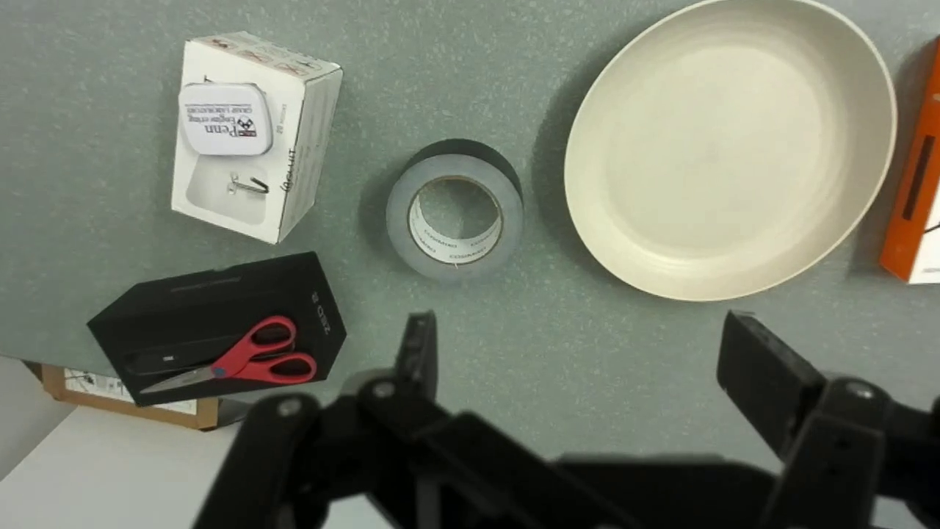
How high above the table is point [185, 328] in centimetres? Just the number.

8.1

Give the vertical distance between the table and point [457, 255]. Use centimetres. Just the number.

3.1

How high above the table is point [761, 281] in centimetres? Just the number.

3.3

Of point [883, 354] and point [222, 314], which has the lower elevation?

point [883, 354]

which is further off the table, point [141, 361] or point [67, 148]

point [141, 361]

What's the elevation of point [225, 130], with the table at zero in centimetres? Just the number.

10.5

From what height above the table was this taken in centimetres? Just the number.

47.2

